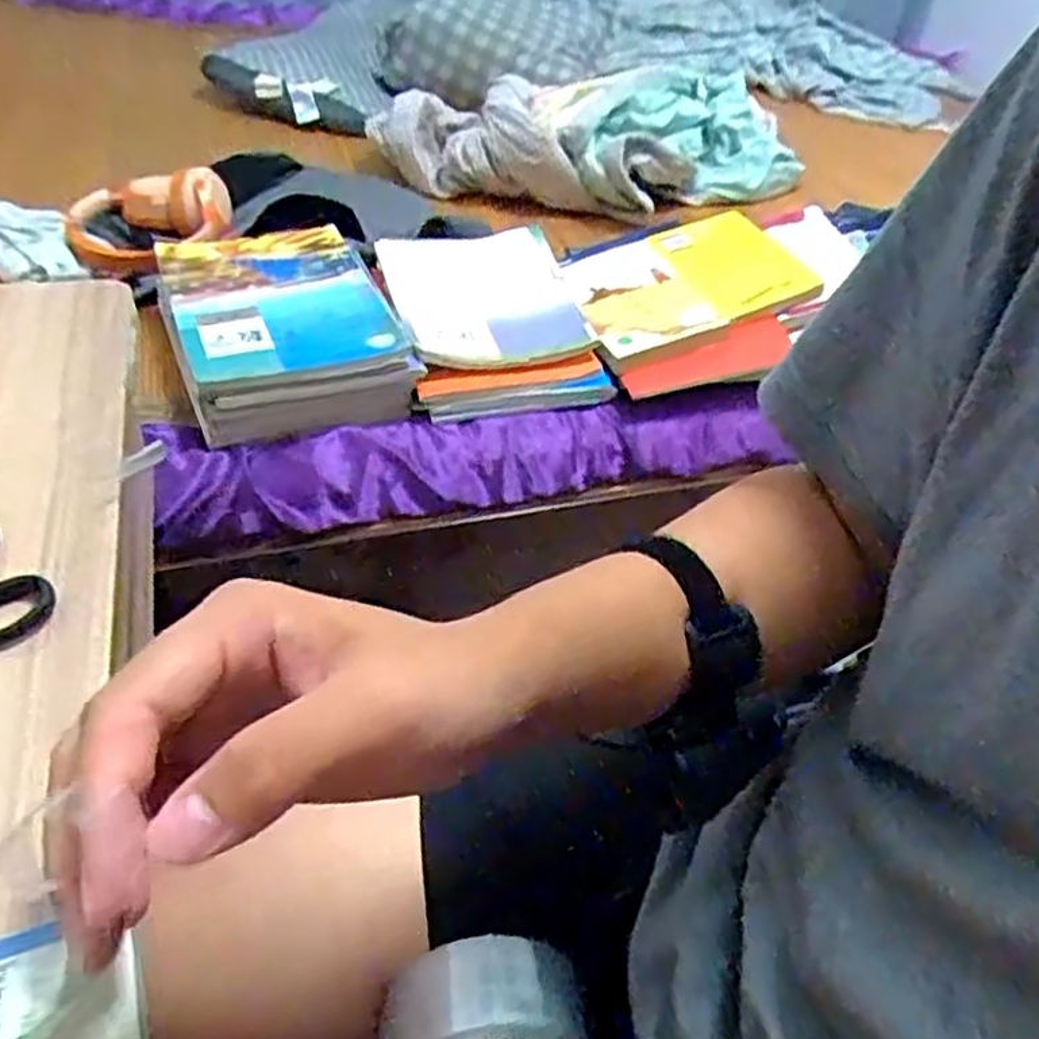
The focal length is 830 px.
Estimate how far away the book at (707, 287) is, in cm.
107.3
